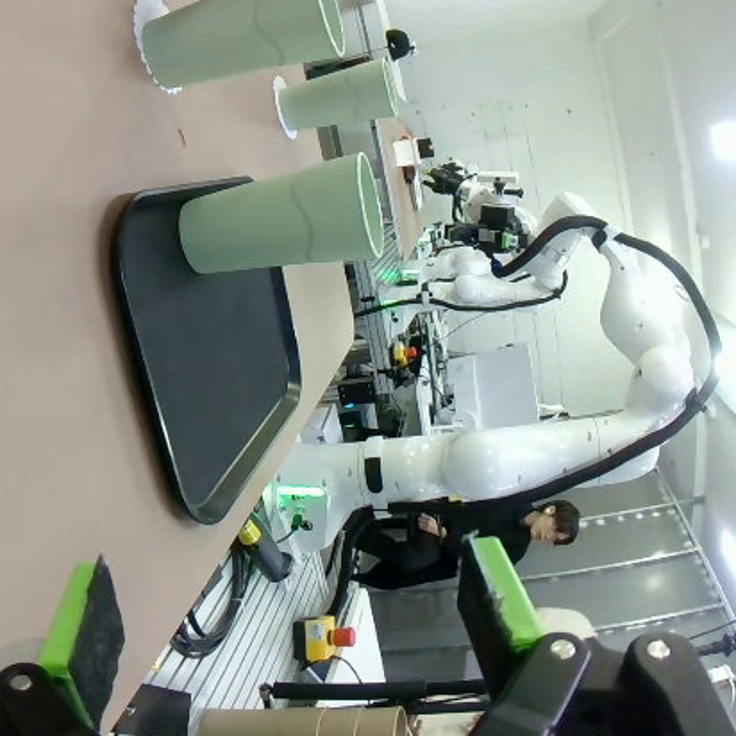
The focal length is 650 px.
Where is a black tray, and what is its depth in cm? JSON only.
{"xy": [213, 334], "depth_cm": 57.0}
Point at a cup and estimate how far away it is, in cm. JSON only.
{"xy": [320, 211], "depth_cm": 48.3}
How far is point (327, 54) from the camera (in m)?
0.492
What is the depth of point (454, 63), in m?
5.008
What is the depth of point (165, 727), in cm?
60.0
